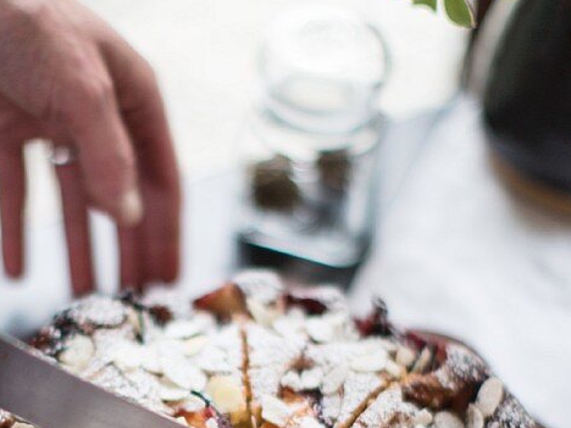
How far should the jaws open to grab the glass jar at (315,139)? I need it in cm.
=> around 6.5 centimetres
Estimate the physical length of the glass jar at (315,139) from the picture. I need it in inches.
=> around 5.0 inches
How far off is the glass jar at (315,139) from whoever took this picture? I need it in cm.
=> around 86.4 centimetres
